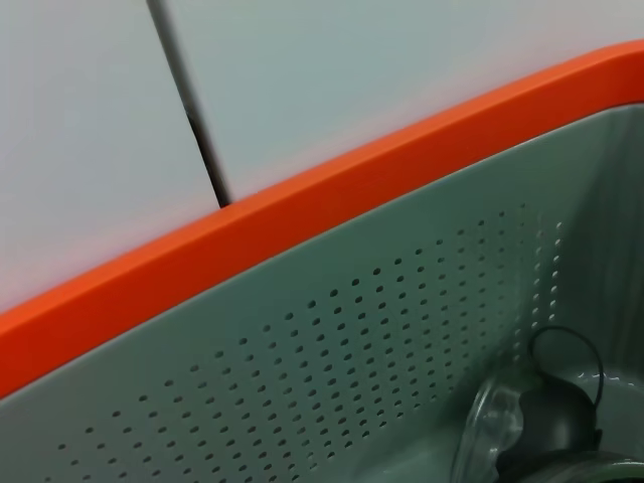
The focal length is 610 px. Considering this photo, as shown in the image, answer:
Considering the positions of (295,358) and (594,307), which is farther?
(594,307)

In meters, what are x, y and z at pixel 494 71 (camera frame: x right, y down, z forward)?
(0.070, -0.068, 0.241)

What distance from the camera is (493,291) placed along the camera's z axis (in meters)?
0.296

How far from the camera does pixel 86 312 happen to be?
0.639ft

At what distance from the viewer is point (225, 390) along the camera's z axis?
0.799ft

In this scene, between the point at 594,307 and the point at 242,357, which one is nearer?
the point at 242,357

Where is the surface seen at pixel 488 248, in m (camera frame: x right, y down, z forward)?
(0.078, 0.001, 0.276)

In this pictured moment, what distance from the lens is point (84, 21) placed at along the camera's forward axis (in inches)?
6.47

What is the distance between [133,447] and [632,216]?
0.240m

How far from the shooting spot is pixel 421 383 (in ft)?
1.019

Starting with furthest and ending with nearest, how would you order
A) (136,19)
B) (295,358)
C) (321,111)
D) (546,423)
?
1. (546,423)
2. (295,358)
3. (321,111)
4. (136,19)

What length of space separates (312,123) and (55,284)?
0.100m

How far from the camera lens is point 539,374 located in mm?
343

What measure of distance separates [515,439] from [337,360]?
4.62 inches

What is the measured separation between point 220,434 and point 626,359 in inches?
8.96

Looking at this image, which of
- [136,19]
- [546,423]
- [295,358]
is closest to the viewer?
[136,19]

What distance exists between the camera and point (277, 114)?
20.6cm

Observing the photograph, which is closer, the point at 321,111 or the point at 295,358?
the point at 321,111

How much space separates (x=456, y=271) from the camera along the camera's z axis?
0.274 meters

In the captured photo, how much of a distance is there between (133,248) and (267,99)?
0.066 meters

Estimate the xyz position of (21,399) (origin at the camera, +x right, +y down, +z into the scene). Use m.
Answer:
(-0.094, 0.050, 0.199)

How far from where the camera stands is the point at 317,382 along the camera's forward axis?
0.887 ft

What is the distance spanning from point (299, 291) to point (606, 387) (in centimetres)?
21.6
